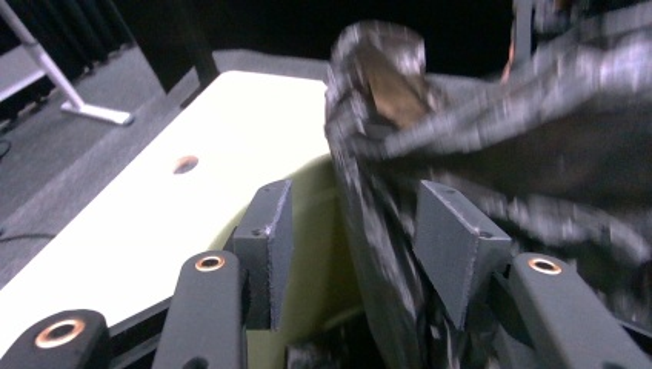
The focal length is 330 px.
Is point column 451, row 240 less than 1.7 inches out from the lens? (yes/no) no
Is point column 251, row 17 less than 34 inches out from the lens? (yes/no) no
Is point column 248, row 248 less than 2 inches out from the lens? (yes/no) no
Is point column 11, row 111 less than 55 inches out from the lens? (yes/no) no
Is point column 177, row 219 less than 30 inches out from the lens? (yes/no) yes
